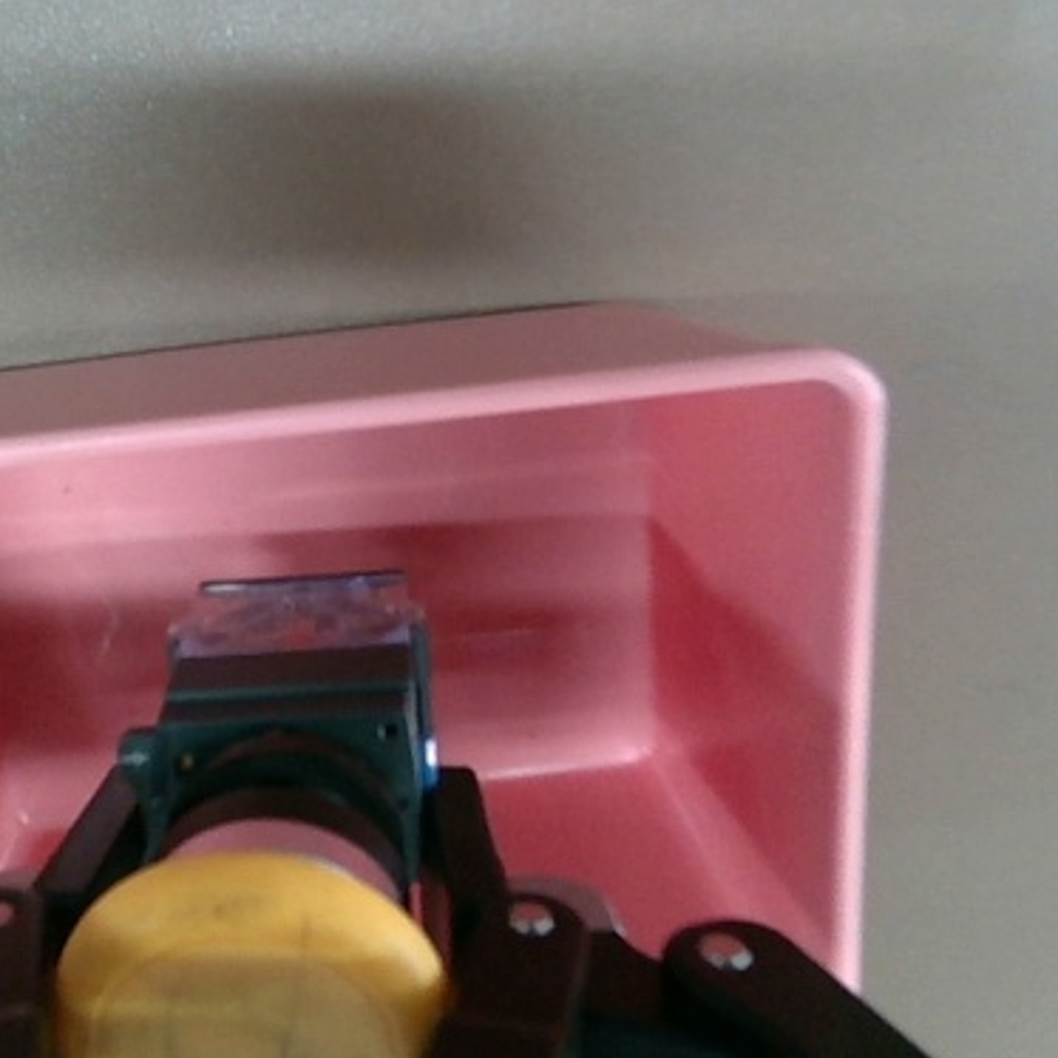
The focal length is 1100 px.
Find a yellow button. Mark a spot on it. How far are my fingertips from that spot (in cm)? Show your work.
Where the fingertips would meet: pixel (298, 832), depth: about 16.4 cm
Yellow button: pixel (228, 979), depth: about 9.7 cm
Ahead = object depth - fingertip depth = 9.7 - 16.4 = -6.7 cm
Right of the fingertips: about -0.2 cm
Down from the fingertips: about -1.1 cm
Distance = sqrt(ahead^2 + right^2 + down^2) = sqrt((-6.7)^2 + (-0.2)^2 + (-1.1)^2) = 6.8 cm
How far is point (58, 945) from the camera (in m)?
0.114
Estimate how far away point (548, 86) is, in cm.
17.9
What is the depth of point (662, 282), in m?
0.190
